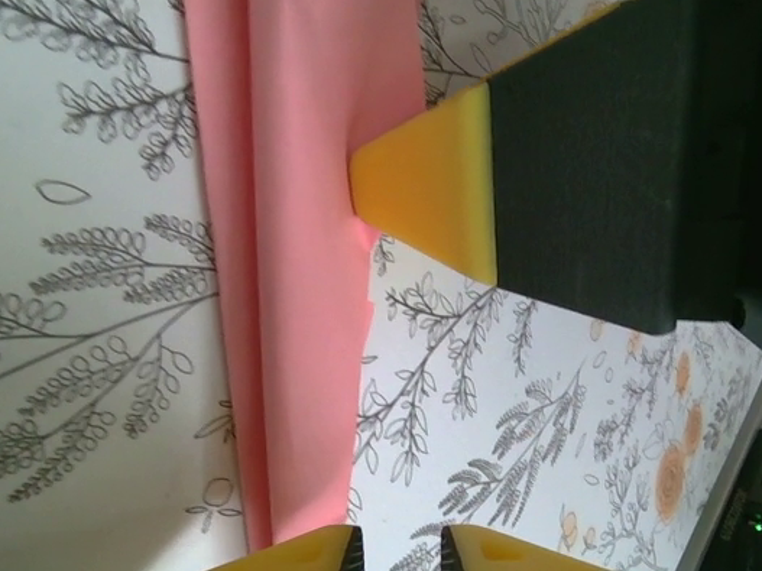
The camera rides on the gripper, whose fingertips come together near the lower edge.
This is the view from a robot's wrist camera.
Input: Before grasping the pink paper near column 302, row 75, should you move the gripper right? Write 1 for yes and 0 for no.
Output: 0
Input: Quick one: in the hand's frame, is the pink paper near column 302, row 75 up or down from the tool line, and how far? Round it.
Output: Up by 3 inches.
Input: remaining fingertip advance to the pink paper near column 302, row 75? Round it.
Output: 2 inches.
